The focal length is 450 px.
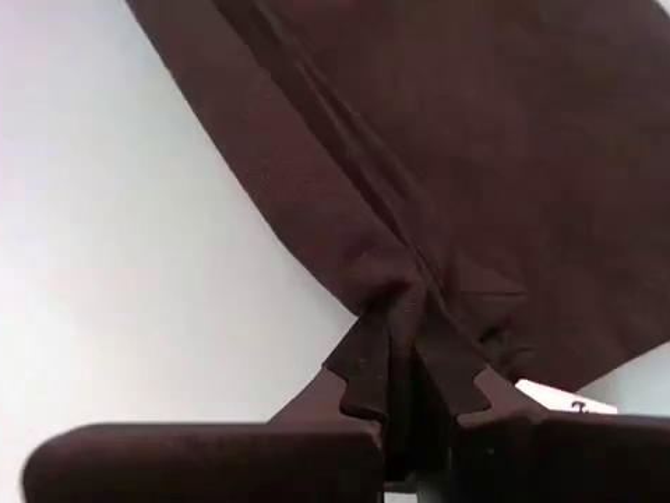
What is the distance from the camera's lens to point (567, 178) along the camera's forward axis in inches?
5.30

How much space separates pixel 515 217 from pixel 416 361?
7.6 cm

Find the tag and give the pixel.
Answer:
(563,400)

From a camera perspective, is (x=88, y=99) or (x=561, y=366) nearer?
(x=561, y=366)

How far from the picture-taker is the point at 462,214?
0.136 metres

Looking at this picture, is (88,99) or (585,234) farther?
(88,99)

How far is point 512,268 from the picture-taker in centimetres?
13.2

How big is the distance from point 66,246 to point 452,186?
0.146 m

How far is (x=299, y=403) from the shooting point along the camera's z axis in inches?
2.49

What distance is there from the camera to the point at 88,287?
171 mm

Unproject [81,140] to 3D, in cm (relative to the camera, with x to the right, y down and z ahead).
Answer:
(-10.1, -4.4, 18.2)

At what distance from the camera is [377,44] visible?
147mm

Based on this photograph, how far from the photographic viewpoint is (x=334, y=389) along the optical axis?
6.7 centimetres

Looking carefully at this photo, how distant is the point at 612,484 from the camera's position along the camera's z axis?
0.034m

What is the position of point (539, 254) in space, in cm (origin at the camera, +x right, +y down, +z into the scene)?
(6.0, 0.1, 13.2)

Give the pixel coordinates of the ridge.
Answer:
(311, 97)

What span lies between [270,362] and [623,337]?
10.7cm

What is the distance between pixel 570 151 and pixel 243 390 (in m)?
0.128
